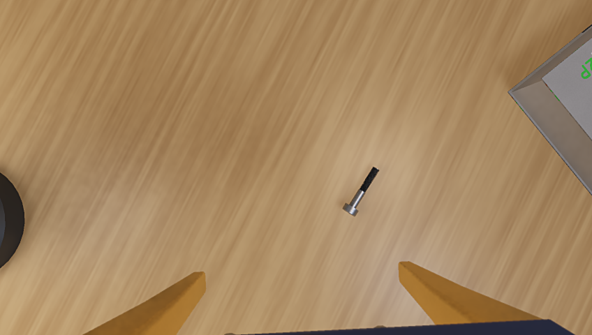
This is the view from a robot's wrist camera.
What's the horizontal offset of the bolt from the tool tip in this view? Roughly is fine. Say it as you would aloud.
right by five centimetres
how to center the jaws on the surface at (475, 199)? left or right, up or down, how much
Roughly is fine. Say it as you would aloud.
right by fourteen centimetres, then up by two centimetres
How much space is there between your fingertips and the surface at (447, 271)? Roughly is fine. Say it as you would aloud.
sixteen centimetres
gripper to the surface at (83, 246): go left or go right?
left
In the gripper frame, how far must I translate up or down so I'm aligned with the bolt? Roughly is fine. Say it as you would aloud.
up by three centimetres
